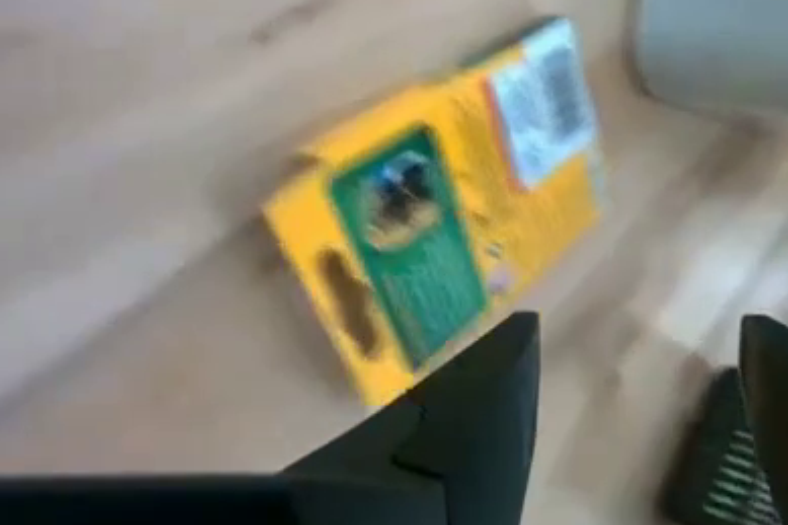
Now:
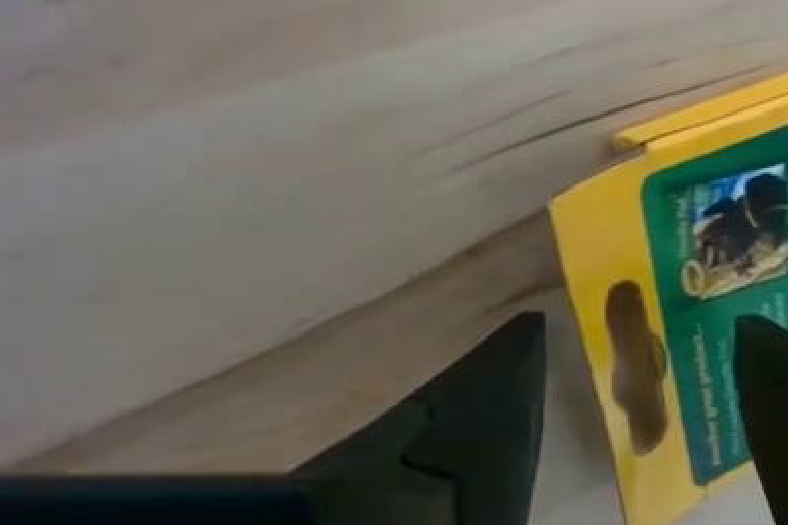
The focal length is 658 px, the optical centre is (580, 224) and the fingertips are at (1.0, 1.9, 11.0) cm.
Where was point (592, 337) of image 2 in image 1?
[314, 292]
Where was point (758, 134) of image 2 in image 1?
[396, 135]
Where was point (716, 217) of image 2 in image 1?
[381, 195]
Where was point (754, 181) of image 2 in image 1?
[400, 166]
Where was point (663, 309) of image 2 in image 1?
[361, 263]
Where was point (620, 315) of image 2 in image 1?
[333, 267]
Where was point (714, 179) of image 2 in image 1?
[373, 170]
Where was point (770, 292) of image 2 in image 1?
[430, 235]
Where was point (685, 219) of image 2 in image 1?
[361, 201]
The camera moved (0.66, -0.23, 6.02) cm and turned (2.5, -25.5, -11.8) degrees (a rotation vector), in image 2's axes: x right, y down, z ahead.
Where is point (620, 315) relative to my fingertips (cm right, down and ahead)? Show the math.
Match in image 1: (333, 267)
Lens distortion: small
Corrected for the turn = (333, 267) rotated by (-2.5, 25.5, 11.8) degrees = (628, 274)
Parallax in y = 274 − 315 = -41 px
Pixels from centre = 274 − 224 = 50 px
Depth = (focal length × move down − pixels from centre × move ahead) ÷ parallax = (658 × (-0.23) − 50 × 6.02) ÷ (-41) = (-151.34 − 301) ÷ (-41) = -452.34 ÷ (-41) = 11.0 cm
Right of the camera = (x − centre x) × depth ÷ focal length = (620 − 580) × 11.0 ÷ 658 = 0.7 cm
Down from the camera = (y − centre y) × depth ÷ focal length = (315 − 224) × 11.0 ÷ 658 = 1.5 cm
Offset = (right, down, depth) − fingertips = (0.7, 1.5, 11.0) − (1.0, 1.9, 11.0) = (-0.3, -0.4, 0.0) cm
If I closed now, would that point be between the fingertips? yes
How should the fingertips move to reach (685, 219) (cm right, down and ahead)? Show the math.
Match in image 1: (361, 201)
Lens distortion: small, but the parallax is too slight for a reliable depth
Depth by eye ≈ 10.2 cm
Right of the camera = (x − centre x) × depth ÷ focal length = (685 − 580) × 10.2 ÷ 658 = 1.6 cm
Down from the camera = (y − centre y) × depth ÷ focal length = (219 − 224) × 10.2 ÷ 658 = -0.1 cm
Offset = (right, down, depth) − fingertips = (1.6, -0.1, 10.2) − (1.0, 1.9, 11.0) = (0.6, -2.0, -0.8) cm
If I closed now, would that point be between the fingertips? no
